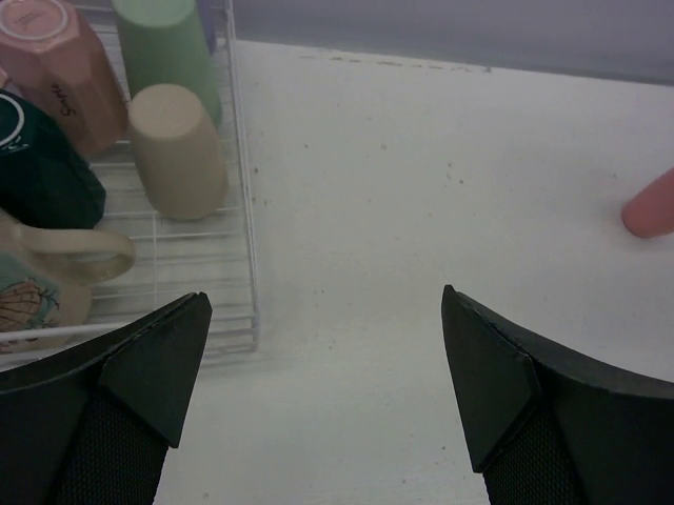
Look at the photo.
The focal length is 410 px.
**Counting sideways only, which of the beige tumbler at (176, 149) or the dark green mug sits farther from the right side of the frame?
(a) the beige tumbler
(b) the dark green mug**
b

**To push the dark green mug off the nearer of the photo's left and right edges, which side of it do I poke, left or right?
(a) right
(b) left**
a

**Camera's view: is leftward or rightward the way to push the pink cup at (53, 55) so it ends up touching the beige tumbler?
(a) leftward
(b) rightward**
b

**If the pink cup were pushed to the right in the image, would it end up nearer the photo's centre?
(a) yes
(b) no**
a

